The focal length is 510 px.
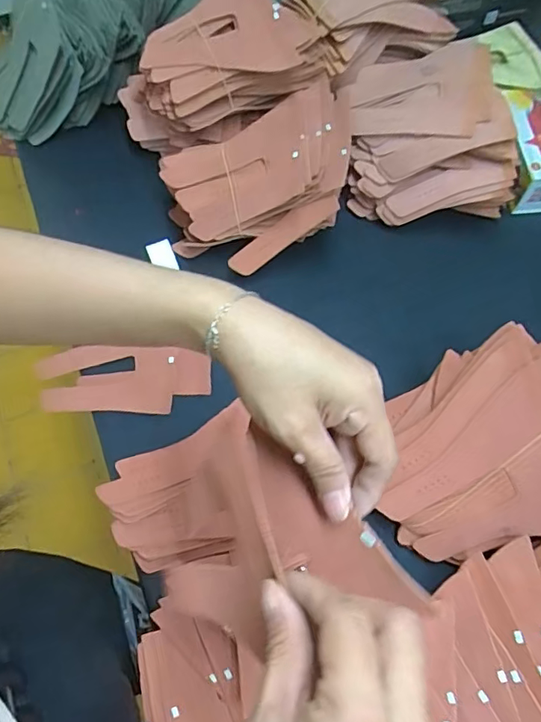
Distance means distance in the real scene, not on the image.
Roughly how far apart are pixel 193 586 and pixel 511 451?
1.069 feet

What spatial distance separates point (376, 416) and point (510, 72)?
767mm

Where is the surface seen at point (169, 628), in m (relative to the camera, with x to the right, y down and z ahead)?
(-0.095, 0.254, 0.487)

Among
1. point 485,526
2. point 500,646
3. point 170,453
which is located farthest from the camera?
point 170,453

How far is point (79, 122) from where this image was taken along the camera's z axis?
757mm

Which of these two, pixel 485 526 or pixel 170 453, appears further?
pixel 170 453

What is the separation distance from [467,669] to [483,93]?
1.946ft

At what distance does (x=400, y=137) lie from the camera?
618 millimetres

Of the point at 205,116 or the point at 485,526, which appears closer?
the point at 485,526

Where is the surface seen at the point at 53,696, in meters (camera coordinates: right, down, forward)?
(-0.154, 0.237, 0.364)

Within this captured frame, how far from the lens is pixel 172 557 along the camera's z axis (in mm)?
516

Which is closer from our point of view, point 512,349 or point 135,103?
point 512,349

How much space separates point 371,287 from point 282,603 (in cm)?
50.1

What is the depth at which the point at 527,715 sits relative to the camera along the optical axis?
1.354 feet

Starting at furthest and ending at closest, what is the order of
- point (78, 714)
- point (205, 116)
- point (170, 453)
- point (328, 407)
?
point (205, 116) → point (170, 453) → point (78, 714) → point (328, 407)

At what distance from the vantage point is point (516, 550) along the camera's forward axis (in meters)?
0.466

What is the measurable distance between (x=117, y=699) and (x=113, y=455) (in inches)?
9.57

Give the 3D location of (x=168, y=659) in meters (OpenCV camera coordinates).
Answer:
(-0.094, 0.276, 0.475)

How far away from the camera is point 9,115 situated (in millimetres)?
735

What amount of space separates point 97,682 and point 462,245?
0.620 metres

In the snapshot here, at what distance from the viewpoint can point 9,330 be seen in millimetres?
310

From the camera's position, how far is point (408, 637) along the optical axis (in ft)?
0.662

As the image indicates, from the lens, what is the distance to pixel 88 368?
60.4 cm
